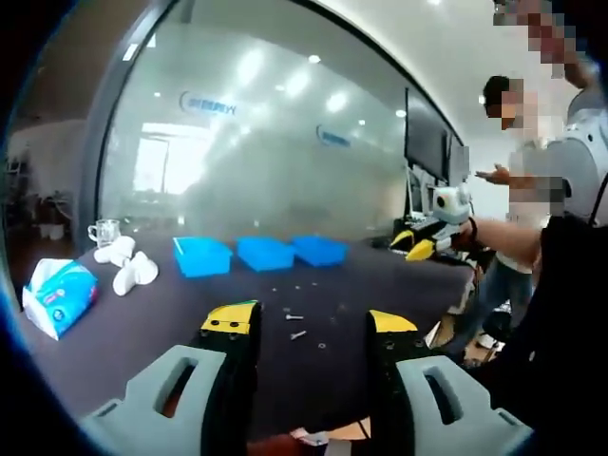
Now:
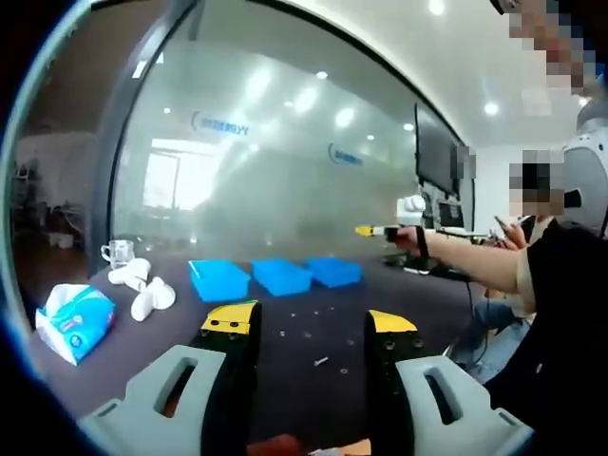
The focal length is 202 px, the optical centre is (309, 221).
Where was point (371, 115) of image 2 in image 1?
[363, 99]
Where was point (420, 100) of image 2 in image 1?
[412, 86]
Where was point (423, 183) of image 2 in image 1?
[412, 166]
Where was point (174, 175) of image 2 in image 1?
[163, 156]
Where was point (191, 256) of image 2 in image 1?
[177, 235]
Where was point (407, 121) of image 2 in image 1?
[398, 106]
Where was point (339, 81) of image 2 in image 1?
[332, 65]
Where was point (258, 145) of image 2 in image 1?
[249, 127]
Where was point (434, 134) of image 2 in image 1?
[425, 118]
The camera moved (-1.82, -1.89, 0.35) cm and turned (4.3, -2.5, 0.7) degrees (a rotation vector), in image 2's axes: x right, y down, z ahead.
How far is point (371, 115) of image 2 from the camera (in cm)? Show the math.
Match in image 1: (363, 99)
Lens distortion: too large to triangulate
Estimated depth ≈ 112.2 cm
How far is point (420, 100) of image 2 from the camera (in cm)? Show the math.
Match in image 1: (412, 86)
Lens distortion: too large to triangulate
Estimated depth ≈ 154.0 cm
